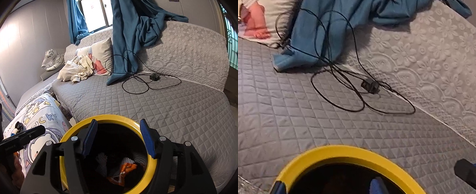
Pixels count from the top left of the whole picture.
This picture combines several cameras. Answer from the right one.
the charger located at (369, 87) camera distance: 78.7 centimeters
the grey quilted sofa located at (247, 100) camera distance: 43.8 centimeters
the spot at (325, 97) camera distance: 61.1 centimeters
